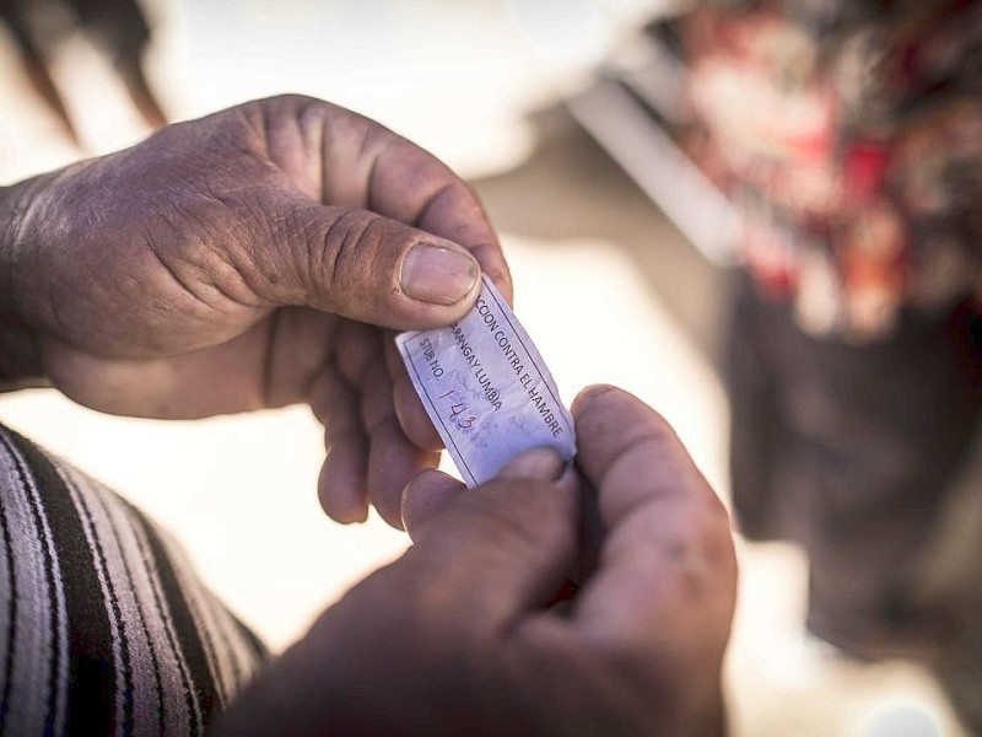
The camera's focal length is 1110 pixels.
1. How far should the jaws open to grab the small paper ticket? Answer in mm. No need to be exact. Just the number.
25
